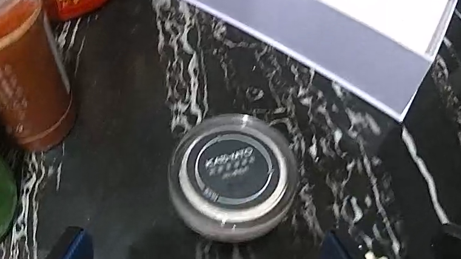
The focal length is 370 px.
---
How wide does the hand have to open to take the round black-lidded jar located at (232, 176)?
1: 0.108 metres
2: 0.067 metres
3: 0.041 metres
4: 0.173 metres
2
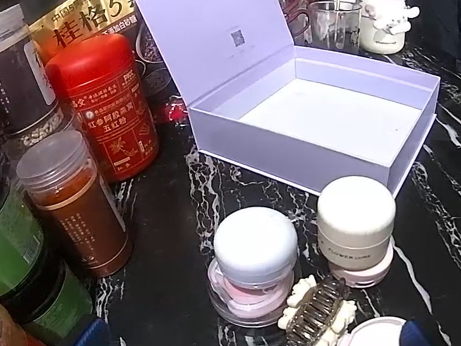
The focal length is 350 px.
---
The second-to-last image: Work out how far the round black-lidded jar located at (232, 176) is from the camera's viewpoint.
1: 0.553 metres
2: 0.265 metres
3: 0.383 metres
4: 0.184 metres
4
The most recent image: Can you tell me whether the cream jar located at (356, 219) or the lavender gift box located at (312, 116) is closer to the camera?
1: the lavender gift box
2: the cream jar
2
